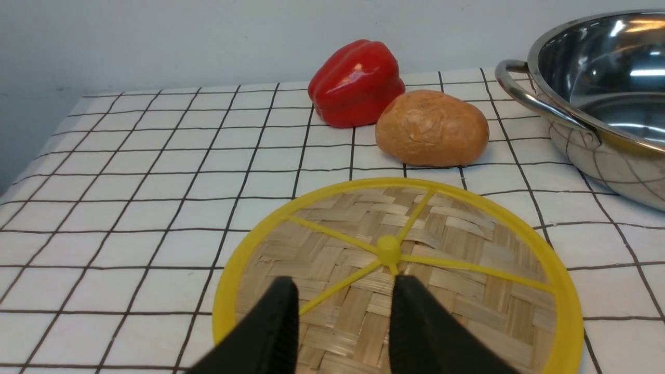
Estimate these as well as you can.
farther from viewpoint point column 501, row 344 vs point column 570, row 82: Point column 570, row 82
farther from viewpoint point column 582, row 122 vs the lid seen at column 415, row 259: Point column 582, row 122
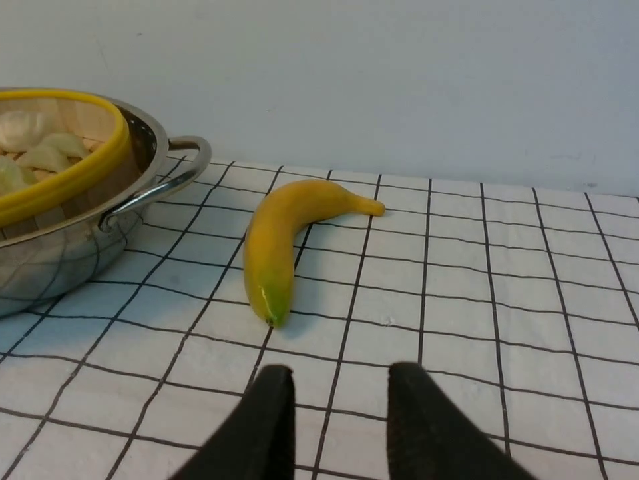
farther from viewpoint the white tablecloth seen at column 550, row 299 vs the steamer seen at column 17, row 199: The white tablecloth
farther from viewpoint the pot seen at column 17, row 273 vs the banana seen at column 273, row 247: The banana
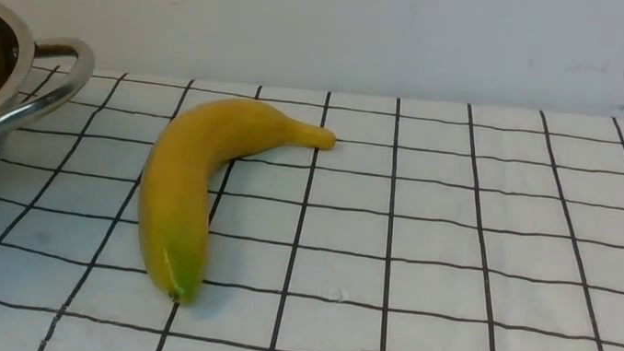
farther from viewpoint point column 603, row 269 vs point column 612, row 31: Point column 612, row 31
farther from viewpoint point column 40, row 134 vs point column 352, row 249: Point column 40, row 134
